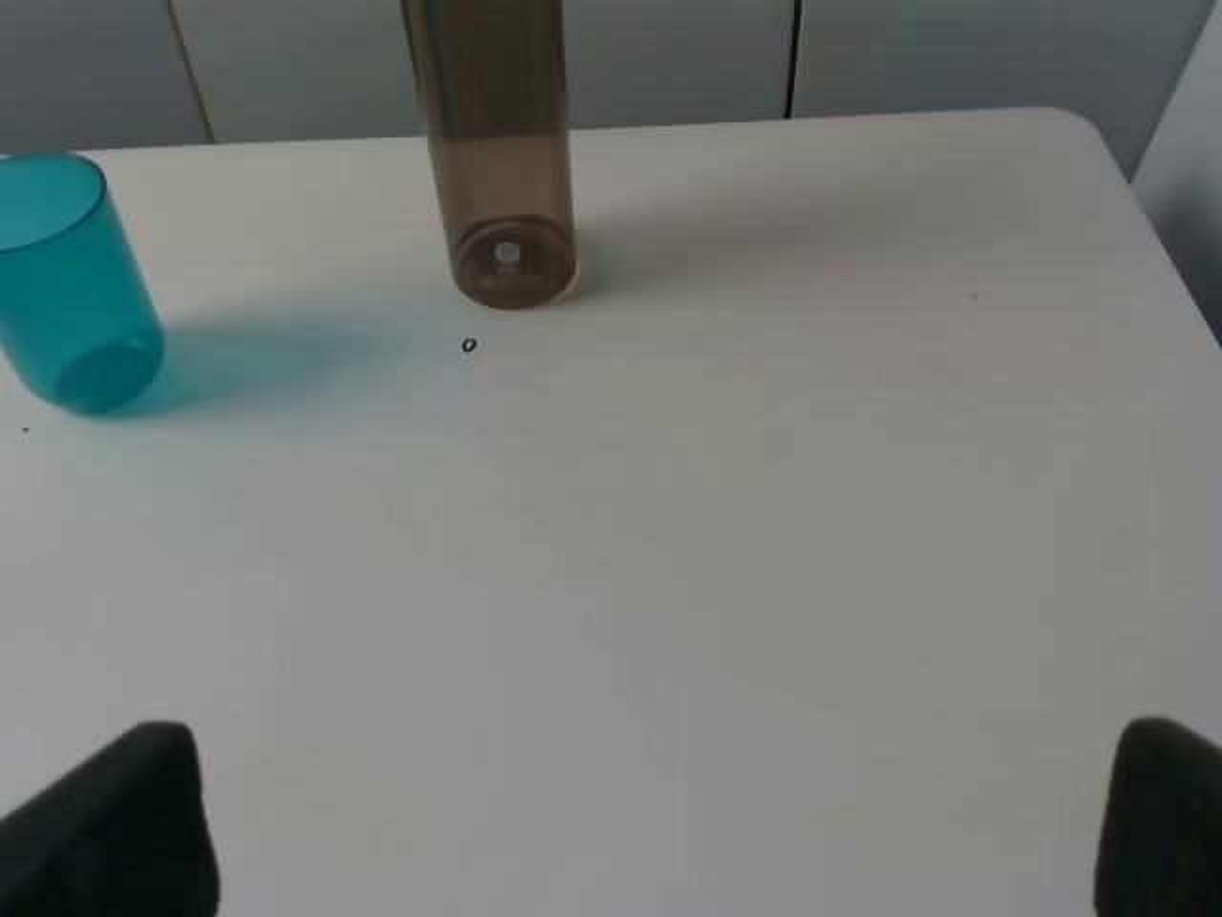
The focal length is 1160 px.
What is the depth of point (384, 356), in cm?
53.8
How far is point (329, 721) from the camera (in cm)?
41.4
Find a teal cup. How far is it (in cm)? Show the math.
Location: (69, 281)
Edges: (82, 157), (82, 411)
Span in the image = 411 − 157 = 254 px
Real span ≈ 10.8 cm
Depth = focal length × real span / span in the image = 1160 × 10.8 / 254 = 49.3 cm
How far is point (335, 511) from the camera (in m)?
0.48
